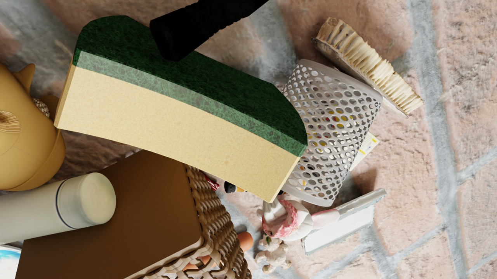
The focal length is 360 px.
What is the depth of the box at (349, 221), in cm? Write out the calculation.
Opposite edges: (304, 237), (382, 198)
Real span across the view ≈ 20.8 cm
Span in pixels = √((382 − 304)² + (237 − 198)²) = 87 px
Depth = focal length × real span ÷ span in pixels = 360 × 20.8 ÷ 87 = 86.1 cm
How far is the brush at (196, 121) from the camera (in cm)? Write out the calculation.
Opposite edges: (70, 63), (305, 146)
Real span across the view ≈ 28.7 cm
Span in pixels = √((305 − 70)² + (146 − 63)²) = 249 px
Depth = focal length × real span ÷ span in pixels = 360 × 28.7 ÷ 249 = 41.5 cm
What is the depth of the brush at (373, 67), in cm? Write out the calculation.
Opposite edges: (321, 27), (413, 110)
Real span across the view ≈ 21.0 cm
Span in pixels = √((413 − 321)² + (110 − 27)²) = 124 px
Depth = focal length × real span ÷ span in pixels = 360 × 21.0 ÷ 124 = 61.0 cm
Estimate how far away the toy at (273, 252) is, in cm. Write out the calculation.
Opposite edges: (267, 235), (267, 274)
Real span across the view ≈ 8.7 cm
Span in pixels = 274 − 235 = 39 px
Depth = focal length × real span ÷ span in pixels = 360 × 8.7 ÷ 39 = 80.3 cm
